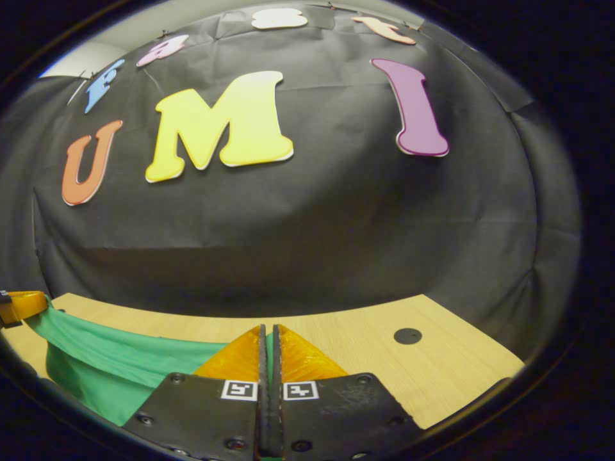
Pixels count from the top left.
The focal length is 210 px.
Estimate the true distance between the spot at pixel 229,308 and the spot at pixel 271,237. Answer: Just about 8.2 in.
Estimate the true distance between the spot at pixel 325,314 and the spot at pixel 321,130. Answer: Just about 16.9 in.
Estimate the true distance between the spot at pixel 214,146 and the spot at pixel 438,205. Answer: Just about 20.0 in.
